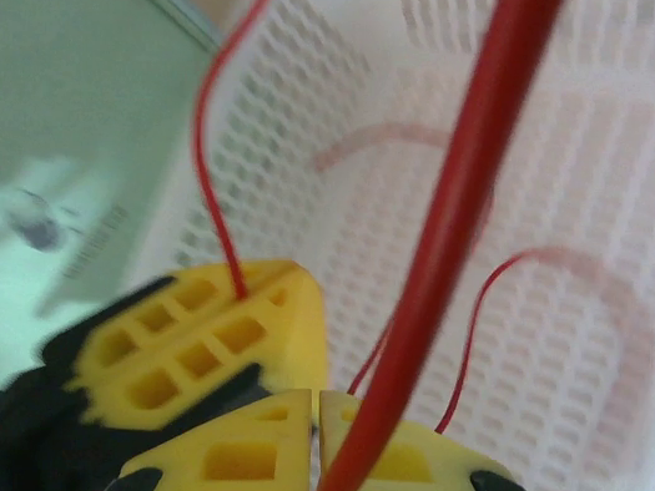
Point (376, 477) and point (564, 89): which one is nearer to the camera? Point (376, 477)
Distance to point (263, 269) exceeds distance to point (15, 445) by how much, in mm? Approximately 33 mm
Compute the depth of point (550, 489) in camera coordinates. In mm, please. Approximately 228 mm
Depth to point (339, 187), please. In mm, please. Approximately 299 mm
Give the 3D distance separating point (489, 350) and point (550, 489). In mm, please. Approximately 66 mm
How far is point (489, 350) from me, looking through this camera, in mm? Approximately 251 mm
